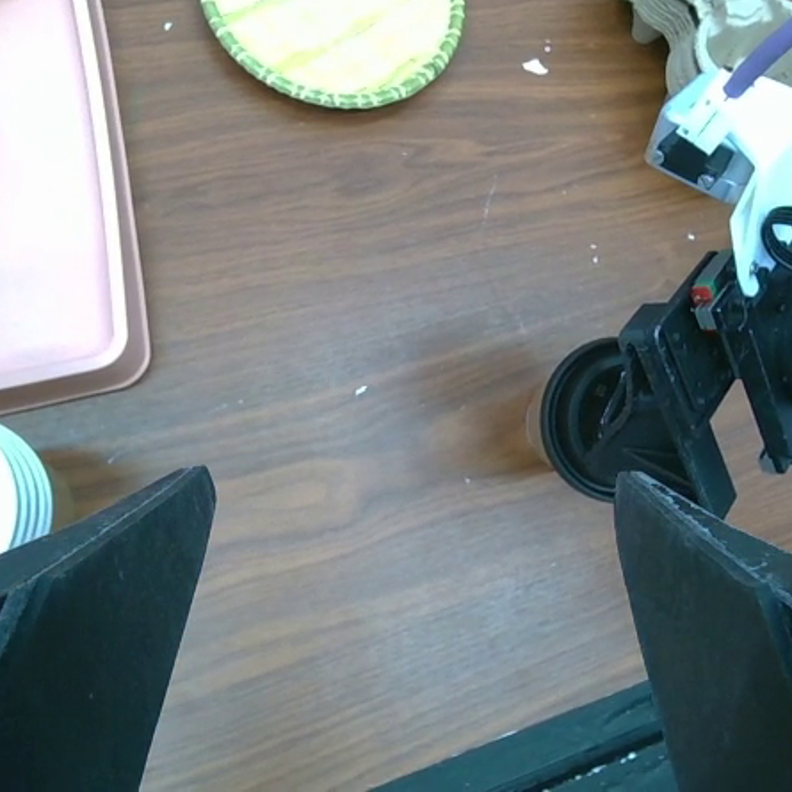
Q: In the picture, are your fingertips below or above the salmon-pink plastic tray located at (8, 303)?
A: below
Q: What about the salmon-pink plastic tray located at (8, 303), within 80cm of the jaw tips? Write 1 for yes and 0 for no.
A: 1
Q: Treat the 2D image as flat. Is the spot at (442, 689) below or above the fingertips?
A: below
